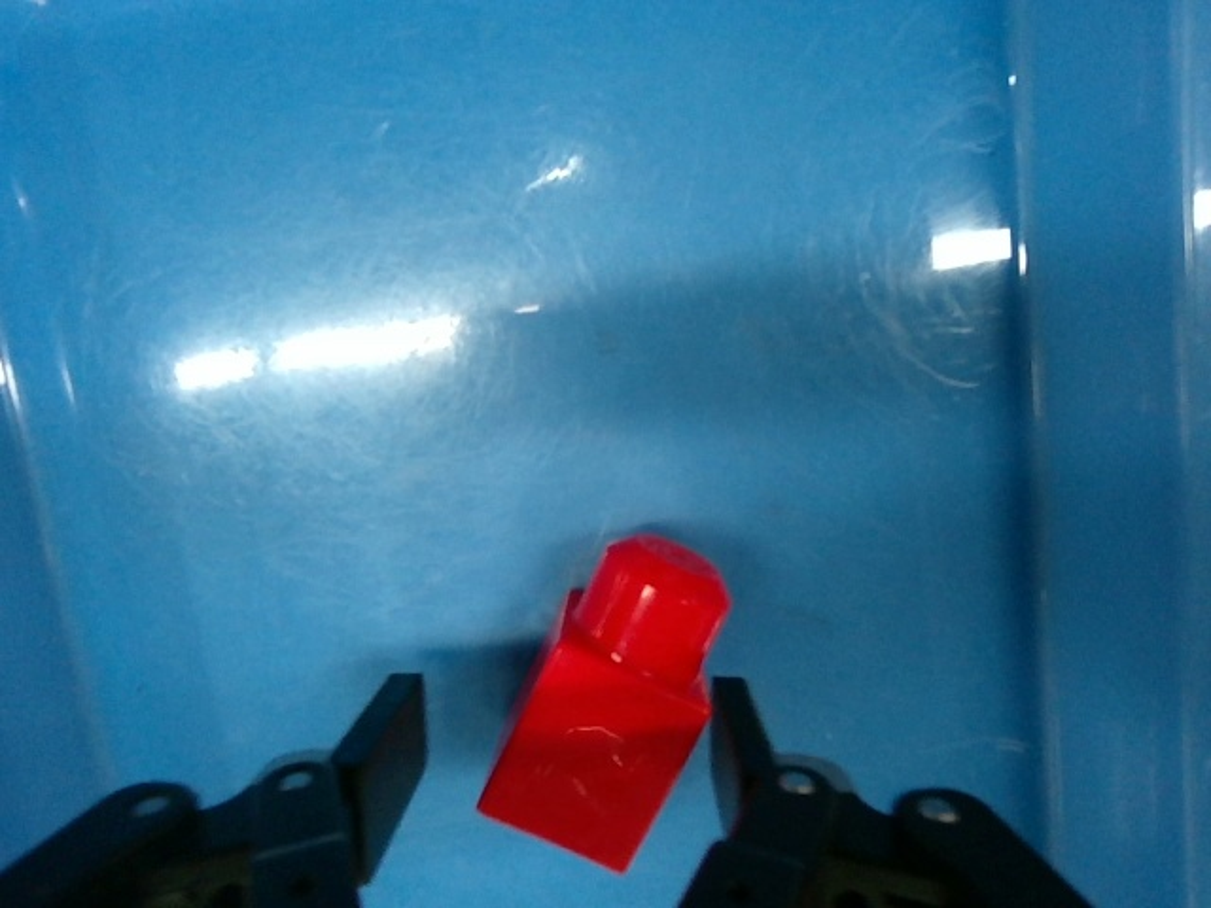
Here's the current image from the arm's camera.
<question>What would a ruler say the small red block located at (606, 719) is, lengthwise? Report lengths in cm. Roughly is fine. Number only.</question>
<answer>6</answer>
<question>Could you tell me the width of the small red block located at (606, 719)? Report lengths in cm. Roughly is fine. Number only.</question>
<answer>3</answer>
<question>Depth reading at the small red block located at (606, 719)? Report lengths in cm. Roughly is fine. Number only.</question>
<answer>13</answer>
